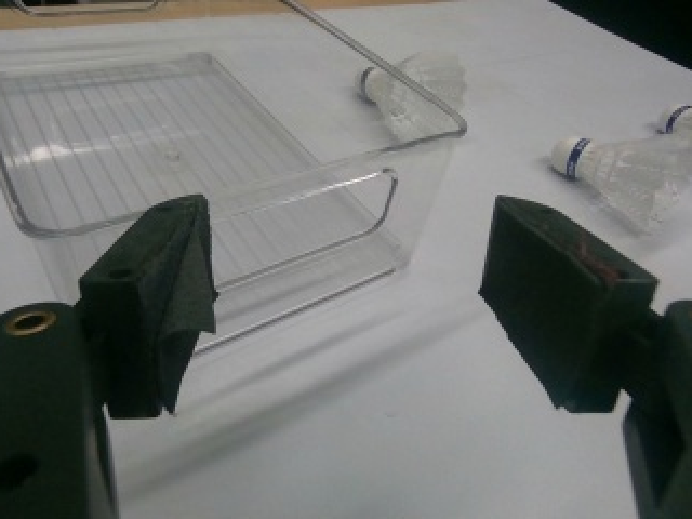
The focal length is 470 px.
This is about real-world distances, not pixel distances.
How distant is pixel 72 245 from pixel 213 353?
0.081 m

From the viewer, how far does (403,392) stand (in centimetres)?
18.6

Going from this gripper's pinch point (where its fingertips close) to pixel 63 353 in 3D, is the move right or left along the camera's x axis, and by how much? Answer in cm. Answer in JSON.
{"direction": "left", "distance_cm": 4.0}

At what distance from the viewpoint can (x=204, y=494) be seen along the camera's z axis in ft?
0.477

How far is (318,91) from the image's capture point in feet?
1.158

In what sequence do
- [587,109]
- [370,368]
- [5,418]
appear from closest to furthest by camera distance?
[5,418] → [370,368] → [587,109]

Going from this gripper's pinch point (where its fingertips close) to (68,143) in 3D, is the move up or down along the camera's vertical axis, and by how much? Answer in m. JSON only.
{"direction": "up", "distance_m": 0.060}

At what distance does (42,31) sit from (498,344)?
15.33 inches

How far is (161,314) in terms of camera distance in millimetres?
79

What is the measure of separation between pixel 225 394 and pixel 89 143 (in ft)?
0.580

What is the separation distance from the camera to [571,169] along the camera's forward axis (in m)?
0.317

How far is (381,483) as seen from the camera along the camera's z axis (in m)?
0.159

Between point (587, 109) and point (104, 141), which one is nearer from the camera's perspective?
point (104, 141)

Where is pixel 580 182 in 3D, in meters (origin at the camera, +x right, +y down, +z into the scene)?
(0.162, -0.053, 0.330)

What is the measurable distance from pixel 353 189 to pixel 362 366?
0.118 meters

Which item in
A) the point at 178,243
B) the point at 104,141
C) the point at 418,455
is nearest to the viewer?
the point at 178,243

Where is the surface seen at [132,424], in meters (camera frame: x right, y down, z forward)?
(-0.072, 0.056, 0.155)

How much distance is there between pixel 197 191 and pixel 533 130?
267mm

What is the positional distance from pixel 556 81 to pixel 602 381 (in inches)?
17.84

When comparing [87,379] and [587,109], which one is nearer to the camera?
[87,379]

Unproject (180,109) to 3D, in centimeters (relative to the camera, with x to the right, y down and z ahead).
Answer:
(-10.8, -9.8, 30.1)

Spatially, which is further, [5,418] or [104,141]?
[104,141]

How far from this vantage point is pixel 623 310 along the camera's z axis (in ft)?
0.255

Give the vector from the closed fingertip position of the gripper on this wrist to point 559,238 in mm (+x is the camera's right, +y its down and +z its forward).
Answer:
(40, 1, -18)

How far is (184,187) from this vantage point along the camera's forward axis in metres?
0.246

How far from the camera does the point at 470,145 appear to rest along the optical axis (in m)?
0.337

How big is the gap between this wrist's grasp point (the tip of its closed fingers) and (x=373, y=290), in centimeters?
11.5
